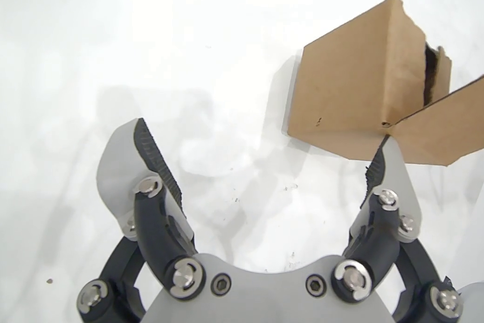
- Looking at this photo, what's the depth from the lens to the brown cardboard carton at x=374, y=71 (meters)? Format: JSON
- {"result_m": 0.122}
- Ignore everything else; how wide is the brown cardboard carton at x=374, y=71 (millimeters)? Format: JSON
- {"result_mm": 104}
